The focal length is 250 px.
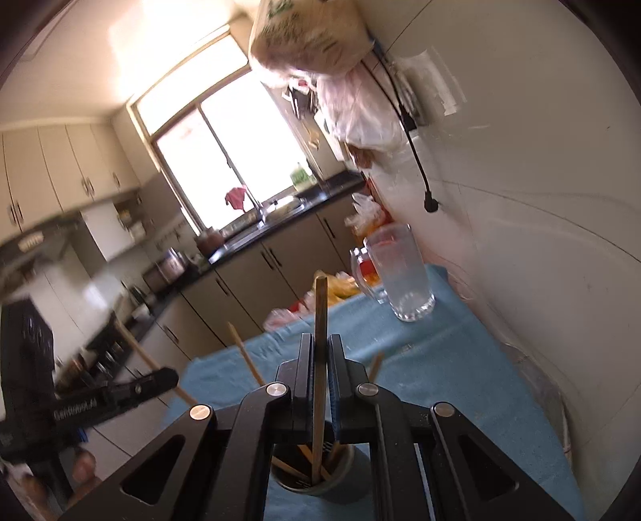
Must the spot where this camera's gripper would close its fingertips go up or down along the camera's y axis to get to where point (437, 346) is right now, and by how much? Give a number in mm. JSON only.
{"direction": "down", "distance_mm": 66}

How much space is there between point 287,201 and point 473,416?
1549 millimetres

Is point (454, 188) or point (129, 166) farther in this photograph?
point (129, 166)

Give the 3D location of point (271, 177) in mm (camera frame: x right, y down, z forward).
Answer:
(-354, -797, 1840)

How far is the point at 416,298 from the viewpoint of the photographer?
1.264 feet

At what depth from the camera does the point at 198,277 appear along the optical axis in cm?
151.7

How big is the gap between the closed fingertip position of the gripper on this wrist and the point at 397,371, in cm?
25.0

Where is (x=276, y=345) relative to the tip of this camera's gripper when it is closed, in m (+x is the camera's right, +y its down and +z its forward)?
(-0.088, 0.115, 0.398)

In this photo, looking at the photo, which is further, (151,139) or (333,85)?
(151,139)

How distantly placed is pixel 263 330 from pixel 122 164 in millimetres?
1926

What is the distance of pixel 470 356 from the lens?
276 mm

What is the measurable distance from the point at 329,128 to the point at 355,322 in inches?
18.32

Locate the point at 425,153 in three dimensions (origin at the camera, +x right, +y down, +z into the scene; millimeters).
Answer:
(241, -272, 454)

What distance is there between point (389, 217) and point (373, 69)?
81.3 centimetres

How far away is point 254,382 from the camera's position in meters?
0.452

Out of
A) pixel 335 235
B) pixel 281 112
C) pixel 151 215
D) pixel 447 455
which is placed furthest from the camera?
pixel 151 215

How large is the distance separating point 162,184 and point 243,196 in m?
0.834

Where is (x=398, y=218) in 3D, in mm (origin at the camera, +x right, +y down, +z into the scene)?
(358, -256, 1006)

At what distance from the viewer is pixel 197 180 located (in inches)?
72.05

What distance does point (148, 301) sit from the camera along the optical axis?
151.2 cm

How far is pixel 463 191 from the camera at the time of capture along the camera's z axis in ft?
1.268

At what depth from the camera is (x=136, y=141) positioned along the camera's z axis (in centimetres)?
152.2

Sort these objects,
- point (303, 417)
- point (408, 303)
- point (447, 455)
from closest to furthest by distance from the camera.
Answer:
point (447, 455)
point (303, 417)
point (408, 303)

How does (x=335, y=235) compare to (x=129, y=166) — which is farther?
(x=129, y=166)

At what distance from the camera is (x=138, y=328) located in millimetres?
1198

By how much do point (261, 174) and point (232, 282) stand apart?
91.9cm

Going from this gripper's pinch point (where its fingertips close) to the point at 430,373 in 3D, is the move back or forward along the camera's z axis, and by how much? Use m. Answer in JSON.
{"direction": "forward", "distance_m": 0.163}
